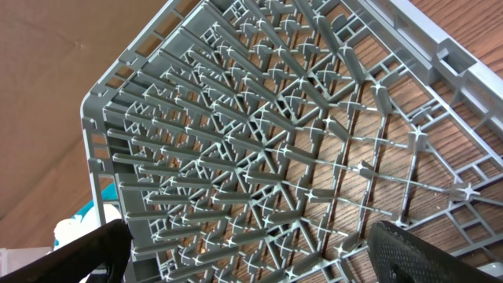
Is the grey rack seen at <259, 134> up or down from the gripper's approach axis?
down

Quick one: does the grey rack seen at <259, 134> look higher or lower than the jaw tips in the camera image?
higher

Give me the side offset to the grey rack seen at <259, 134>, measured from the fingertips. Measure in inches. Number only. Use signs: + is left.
-0.5

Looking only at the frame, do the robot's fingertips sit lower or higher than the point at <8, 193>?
lower

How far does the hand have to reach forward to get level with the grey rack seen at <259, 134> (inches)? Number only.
10.7

